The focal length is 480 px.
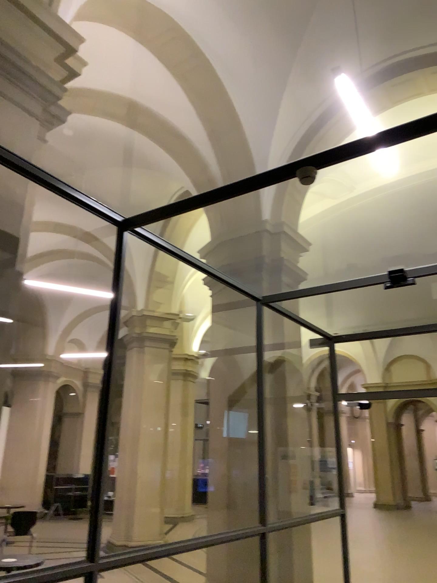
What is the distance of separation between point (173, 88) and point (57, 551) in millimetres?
2468

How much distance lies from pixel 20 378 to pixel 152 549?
1378mm

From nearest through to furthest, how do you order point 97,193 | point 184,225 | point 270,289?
point 97,193, point 184,225, point 270,289

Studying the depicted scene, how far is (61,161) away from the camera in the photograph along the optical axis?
2.87 metres

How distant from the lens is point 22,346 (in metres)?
3.19

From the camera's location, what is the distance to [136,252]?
3.51 m

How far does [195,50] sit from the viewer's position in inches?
78.7

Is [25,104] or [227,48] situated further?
[25,104]

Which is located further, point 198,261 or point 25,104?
point 198,261

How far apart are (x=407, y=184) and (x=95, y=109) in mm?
1830

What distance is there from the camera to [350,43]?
193cm

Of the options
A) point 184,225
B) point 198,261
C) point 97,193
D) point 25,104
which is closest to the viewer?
point 25,104

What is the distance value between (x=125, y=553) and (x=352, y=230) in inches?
102

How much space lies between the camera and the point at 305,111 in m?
2.32

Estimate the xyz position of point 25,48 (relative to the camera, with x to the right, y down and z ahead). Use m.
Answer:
(-0.79, -0.98, 1.99)

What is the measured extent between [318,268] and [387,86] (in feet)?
7.12

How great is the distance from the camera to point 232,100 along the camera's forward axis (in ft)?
7.40

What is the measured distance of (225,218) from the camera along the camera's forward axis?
338 cm

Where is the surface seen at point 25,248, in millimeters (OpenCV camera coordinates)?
(-1246, -240, 3137)

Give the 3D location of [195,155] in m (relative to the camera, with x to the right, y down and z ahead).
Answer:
(-0.12, -0.72, 2.69)

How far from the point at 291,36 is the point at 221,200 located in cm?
121

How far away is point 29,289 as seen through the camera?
320 cm

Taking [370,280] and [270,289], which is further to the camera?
[270,289]
